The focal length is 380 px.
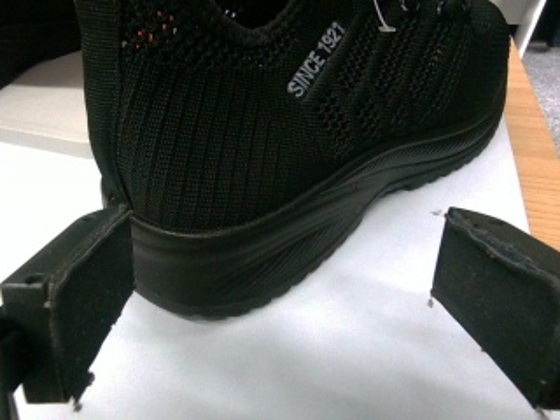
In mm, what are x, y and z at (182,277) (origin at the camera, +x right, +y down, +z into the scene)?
(-34, 24, 131)

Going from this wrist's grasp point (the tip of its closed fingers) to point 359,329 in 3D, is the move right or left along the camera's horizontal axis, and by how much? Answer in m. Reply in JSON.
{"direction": "right", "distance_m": 0.030}

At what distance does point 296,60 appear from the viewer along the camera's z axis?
144 millimetres

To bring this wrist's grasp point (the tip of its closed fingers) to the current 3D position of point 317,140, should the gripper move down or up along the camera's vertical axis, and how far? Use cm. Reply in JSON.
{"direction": "up", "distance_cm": 3.2}

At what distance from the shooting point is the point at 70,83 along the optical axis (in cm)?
28.5

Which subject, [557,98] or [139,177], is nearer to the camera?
[139,177]

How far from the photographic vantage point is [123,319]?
0.144 meters

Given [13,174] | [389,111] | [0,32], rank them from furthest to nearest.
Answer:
1. [0,32]
2. [13,174]
3. [389,111]

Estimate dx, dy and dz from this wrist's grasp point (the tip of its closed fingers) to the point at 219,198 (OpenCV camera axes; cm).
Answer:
(-1.9, -1.0, 1.5)

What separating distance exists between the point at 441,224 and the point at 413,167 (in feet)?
0.099

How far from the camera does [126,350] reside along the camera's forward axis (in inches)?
5.30

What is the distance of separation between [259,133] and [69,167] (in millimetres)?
147

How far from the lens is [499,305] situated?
0.081 metres

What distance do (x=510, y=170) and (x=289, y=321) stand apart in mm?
151

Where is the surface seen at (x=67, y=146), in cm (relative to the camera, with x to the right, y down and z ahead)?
(-13.2, -4.0, 22.5)

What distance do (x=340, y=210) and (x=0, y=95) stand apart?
0.921 ft

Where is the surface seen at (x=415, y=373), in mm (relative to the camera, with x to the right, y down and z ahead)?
(45, 55, 131)

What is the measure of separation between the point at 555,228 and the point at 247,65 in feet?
0.582

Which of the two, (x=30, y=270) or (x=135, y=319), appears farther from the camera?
(x=135, y=319)

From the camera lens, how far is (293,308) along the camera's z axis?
5.88 inches

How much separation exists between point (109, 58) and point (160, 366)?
4.08 inches

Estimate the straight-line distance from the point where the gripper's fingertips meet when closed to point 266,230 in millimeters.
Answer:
23

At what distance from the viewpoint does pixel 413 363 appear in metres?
0.134

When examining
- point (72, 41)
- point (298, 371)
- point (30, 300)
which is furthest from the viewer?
point (72, 41)

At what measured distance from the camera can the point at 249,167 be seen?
0.430 feet

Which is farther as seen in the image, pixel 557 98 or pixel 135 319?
pixel 557 98

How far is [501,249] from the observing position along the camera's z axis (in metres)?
0.081
